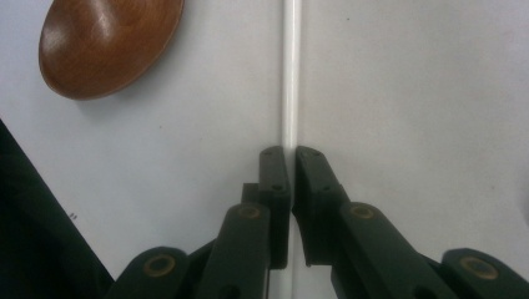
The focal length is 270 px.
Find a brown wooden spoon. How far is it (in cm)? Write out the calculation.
Position in the image: (105, 36)
Edge pixels: (39, 49), (162, 49)
Span in the image = 162 - 39 = 123 px
Real span: about 4.0 cm
Distance = focal length * real span / span in the image = 270 * 4.0 / 123 = 8.8 cm
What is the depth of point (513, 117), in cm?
10.5
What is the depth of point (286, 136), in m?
0.108
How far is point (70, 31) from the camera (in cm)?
9.0
